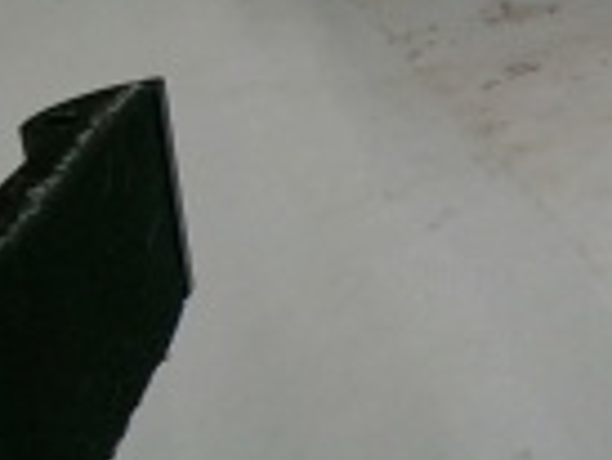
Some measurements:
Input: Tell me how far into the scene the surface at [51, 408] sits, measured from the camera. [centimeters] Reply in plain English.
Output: The estimated depth of the surface at [51, 408] from the camera is 8.2 cm.
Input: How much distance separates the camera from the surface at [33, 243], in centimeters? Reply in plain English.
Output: The z-distance from the camera to the surface at [33, 243] is 8.1 cm.
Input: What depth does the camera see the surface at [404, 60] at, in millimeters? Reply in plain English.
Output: The surface at [404, 60] lies at roughly 255 mm from the camera.
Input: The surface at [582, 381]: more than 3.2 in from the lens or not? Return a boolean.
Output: true
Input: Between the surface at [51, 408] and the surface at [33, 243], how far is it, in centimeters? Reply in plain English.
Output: Taking depth into account, the surface at [33, 243] and the surface at [51, 408] are 1.3 cm apart.
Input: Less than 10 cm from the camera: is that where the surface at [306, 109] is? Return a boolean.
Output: false
